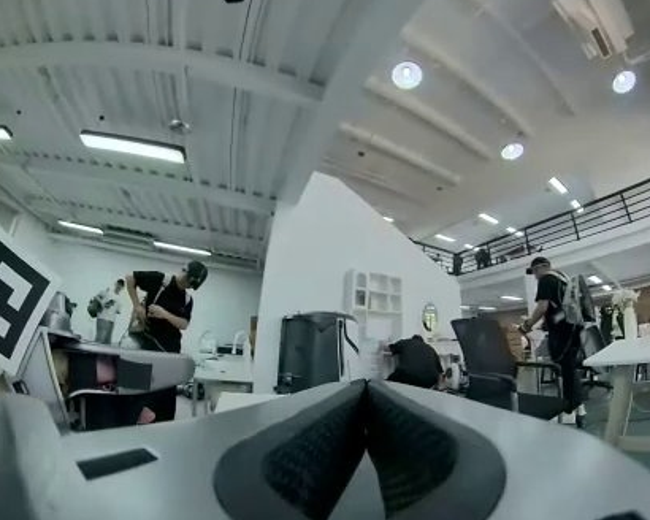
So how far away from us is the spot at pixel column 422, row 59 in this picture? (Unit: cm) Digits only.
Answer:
365.3
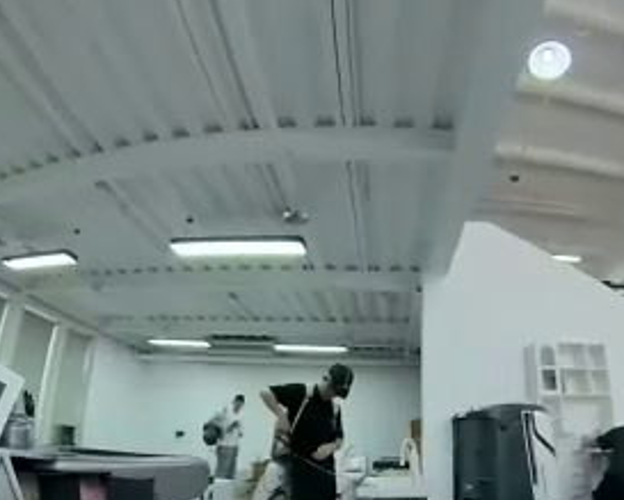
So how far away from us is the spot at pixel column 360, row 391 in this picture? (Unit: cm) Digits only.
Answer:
541.4
